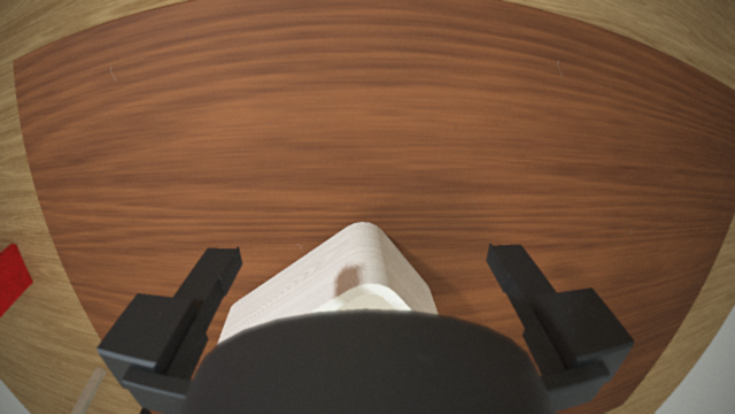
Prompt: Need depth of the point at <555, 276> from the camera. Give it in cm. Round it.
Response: about 31 cm

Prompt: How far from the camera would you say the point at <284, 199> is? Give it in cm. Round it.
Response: about 25 cm

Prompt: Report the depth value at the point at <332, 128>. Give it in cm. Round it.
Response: about 23 cm

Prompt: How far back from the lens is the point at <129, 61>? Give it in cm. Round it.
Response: about 19 cm

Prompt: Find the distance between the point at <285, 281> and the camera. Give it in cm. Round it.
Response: about 26 cm

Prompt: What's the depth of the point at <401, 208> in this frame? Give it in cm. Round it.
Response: about 26 cm

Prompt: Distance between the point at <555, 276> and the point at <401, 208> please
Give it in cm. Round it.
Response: about 19 cm

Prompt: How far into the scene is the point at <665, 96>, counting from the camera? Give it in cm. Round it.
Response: about 23 cm

